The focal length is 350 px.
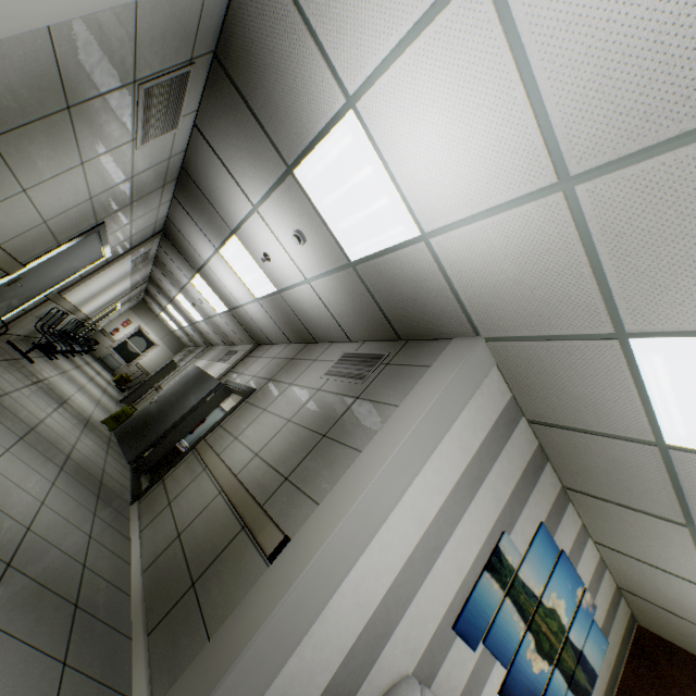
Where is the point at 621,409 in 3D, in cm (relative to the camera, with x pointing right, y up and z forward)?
(194, -44, 247)

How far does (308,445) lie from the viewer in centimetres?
321

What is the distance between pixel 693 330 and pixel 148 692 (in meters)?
3.64

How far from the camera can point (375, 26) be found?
1853 mm

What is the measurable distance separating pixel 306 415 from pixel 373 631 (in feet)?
6.28

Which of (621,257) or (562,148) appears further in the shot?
(621,257)

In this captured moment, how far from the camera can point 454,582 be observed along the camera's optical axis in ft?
9.11

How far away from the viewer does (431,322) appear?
3238mm

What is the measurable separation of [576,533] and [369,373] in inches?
115

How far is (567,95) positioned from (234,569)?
334 cm

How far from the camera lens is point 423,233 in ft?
8.54

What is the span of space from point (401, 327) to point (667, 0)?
105 inches

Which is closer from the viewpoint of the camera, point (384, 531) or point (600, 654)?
point (384, 531)

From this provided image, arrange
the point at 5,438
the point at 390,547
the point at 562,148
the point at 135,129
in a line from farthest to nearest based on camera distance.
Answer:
the point at 5,438 → the point at 135,129 → the point at 390,547 → the point at 562,148

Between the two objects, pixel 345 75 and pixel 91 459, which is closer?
pixel 345 75

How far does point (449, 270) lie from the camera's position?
2.66m

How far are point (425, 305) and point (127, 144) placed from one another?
121 inches

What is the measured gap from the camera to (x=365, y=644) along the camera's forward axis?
7.61 feet

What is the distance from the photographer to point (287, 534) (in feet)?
7.96

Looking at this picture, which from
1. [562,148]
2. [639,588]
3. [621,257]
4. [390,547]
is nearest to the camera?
[562,148]

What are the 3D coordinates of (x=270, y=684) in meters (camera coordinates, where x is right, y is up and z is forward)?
(-0.43, -1.87, 1.94)

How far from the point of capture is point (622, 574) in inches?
159

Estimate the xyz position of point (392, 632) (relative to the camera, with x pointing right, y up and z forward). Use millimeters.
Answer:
(309, -1993, 2439)
